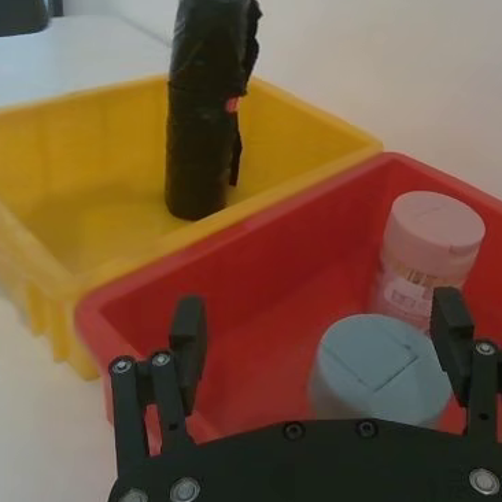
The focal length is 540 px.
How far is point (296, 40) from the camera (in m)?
0.530
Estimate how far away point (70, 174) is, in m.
0.389
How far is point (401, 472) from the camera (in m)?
0.101
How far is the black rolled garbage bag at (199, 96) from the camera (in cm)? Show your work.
True size ≈ 4.4 cm
Opposite edges: (168, 93), (237, 100)
Size in the image = √((237 - 168)² + (100 - 93)²) = 69 px
Distance = focal length · true size / size in the image = 540 · 4.4 / 69 = 34.4 cm
